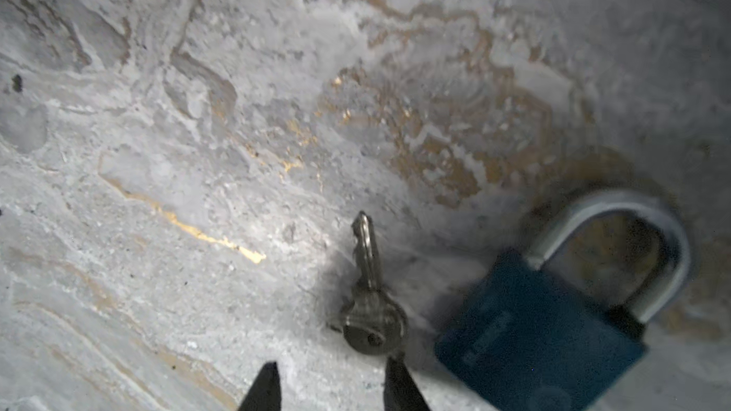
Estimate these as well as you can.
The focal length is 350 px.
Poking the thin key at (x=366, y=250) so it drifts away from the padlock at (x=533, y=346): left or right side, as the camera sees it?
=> Right
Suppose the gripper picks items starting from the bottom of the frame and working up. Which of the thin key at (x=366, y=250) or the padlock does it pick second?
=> The thin key
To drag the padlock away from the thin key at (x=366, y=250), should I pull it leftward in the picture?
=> No
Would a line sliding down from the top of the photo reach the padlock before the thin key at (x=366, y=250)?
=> No
